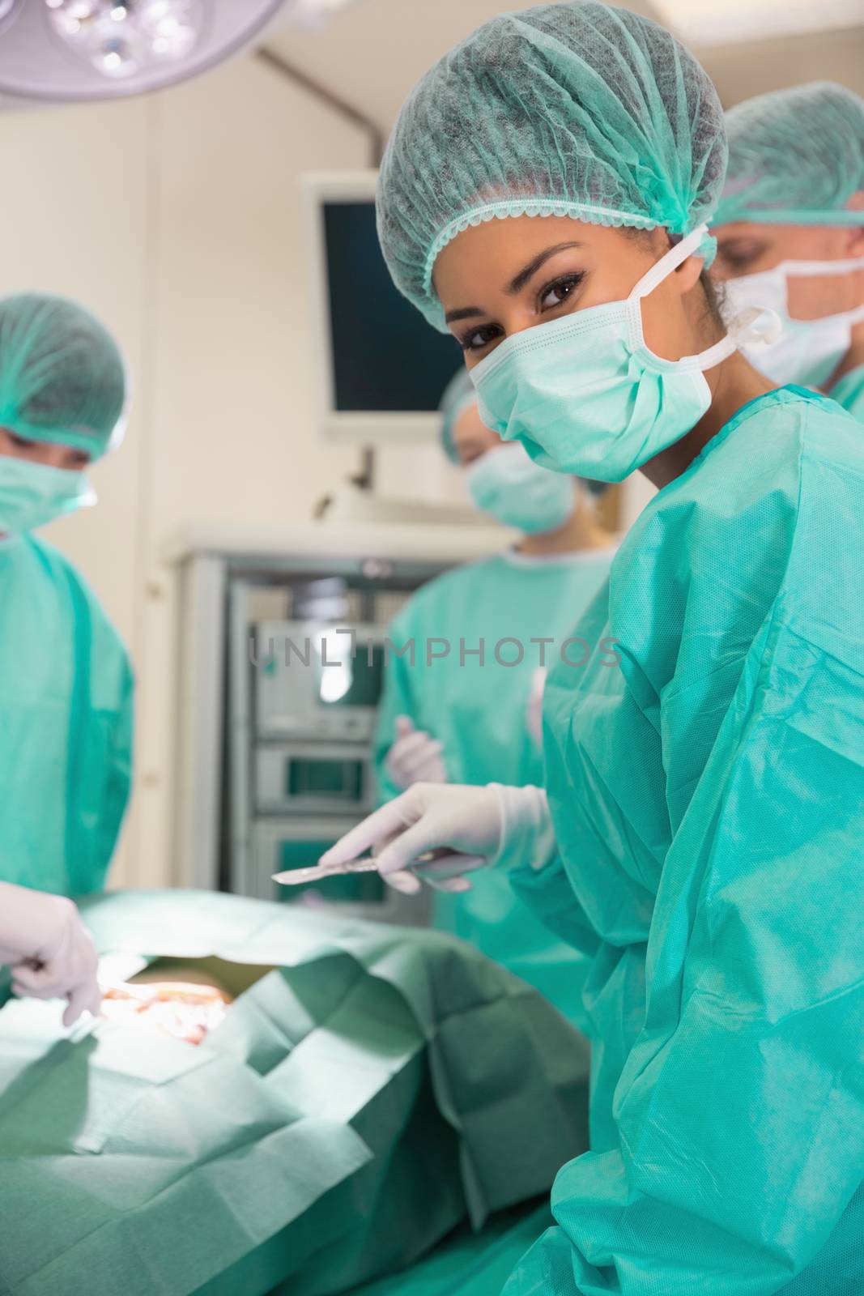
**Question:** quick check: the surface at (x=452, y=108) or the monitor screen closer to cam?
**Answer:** the surface at (x=452, y=108)

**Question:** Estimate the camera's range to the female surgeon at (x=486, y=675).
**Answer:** 7.0 ft

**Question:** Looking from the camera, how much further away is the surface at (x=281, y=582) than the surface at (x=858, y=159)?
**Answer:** 2.5 ft

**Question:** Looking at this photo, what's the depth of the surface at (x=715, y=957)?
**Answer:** 3.8 ft

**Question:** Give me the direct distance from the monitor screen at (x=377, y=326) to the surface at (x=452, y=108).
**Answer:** 4.1 ft

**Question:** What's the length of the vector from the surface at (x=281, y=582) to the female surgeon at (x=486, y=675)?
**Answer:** 1.4 ft

